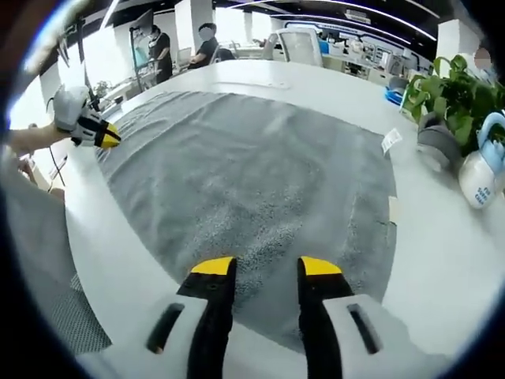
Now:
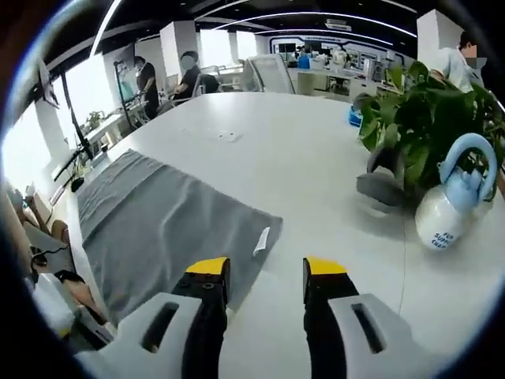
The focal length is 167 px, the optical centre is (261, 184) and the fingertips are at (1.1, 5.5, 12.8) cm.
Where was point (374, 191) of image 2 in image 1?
[439, 143]
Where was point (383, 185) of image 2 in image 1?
[446, 137]
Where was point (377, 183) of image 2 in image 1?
[442, 135]
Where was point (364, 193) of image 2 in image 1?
[429, 144]
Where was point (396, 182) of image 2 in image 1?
[454, 138]
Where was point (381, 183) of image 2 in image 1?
[445, 136]
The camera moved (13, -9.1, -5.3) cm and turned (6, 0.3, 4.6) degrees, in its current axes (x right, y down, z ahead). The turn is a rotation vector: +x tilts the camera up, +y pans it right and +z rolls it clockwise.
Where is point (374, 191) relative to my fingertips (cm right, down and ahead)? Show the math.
Match in image 1: (439, 143)
Lens distortion: too large to triangulate
Estimated depth ≈ 21.8 cm
Right of the camera ≈ 17.7 cm
Down from the camera ≈ 1.1 cm
From the fingertips = (right, down, depth) − fingertips = (17.7, 1.1, 21.8) − (1.1, 5.5, 12.8) = (16.6, -4.4, 9.0) cm
Would closing now pinch that exact spot? no
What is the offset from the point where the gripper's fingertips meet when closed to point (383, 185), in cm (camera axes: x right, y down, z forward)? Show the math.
Match in image 1: (446, 137)
Lens distortion: too large to triangulate
Estimated depth ≈ 20.1 cm
Right of the camera ≈ 18.2 cm
Down from the camera ≈ 0.2 cm
From the fingertips = (right, down, depth) − fingertips = (18.2, 0.2, 20.1) − (1.1, 5.5, 12.8) = (17.1, -5.3, 7.3) cm
Would closing now pinch that exact spot? no
